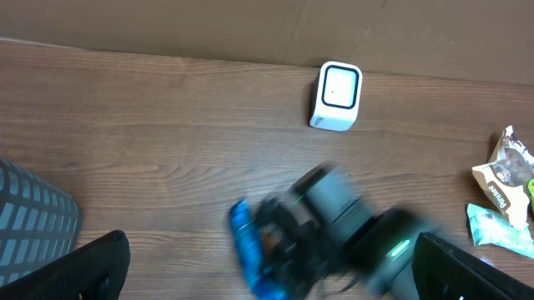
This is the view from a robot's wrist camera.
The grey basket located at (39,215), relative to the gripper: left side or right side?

Left.

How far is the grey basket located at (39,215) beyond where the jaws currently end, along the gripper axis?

7.5 in.

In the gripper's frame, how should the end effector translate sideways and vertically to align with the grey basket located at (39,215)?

11.2 in to the left, then 5.8 in down.

